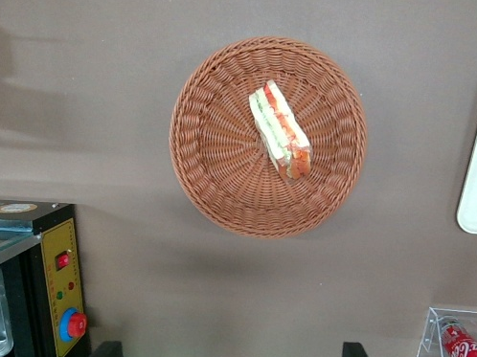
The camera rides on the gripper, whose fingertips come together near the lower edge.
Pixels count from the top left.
For the hand to aim right at the sandwich, up or down according to its camera? Reply in plain English. Answer: Up, in the image.
Depth to the sandwich, please. Reply in plain English. Answer: The sandwich sits about 49.4 centimetres away.
Which side of the fingers is the sandwich on, and how far over? Reply in plain English. Answer: 3.7 centimetres to the right, more or less.
